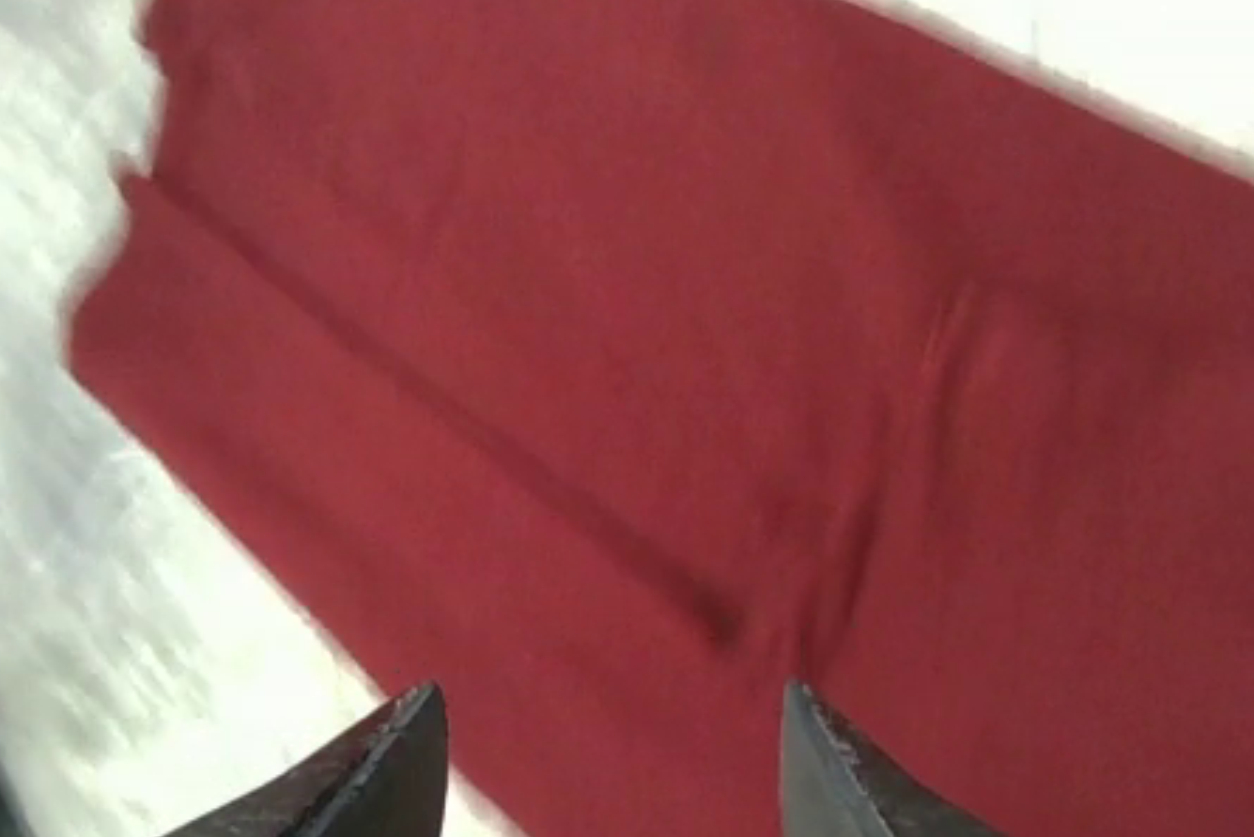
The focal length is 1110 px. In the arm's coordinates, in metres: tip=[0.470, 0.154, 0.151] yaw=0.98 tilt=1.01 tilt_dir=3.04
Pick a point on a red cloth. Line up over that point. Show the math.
Red cloth: at (655, 336)
Spot straight below the gripper: (946, 649)
Offset right in the image ≈ -0.082 m
Offset up in the image ≈ 0.077 m
Image right, in the arm's axes = (cos(yaw), sin(yaw)) = (cos(0.98), sin(0.98)) = (0.557, 0.830)
Image up, in the arm's axes = (-sin(yaw), cos(yaw)) = (-0.830, 0.557)
Move = offset right × image right + offset up × image up = -0.082 × (0.557, 0.830) + 0.077 × (-0.830, 0.557) = (-0.110, -0.025) m
Goal = tip + move = (0.470, 0.154) + (-0.110, -0.025) = (0.360, 0.129) m
Distance to move = √((-0.110)² + (-0.025)²) = 0.113 m
Lined up already (within 0.02 m)? 0.113 ≥ 0.02, so no
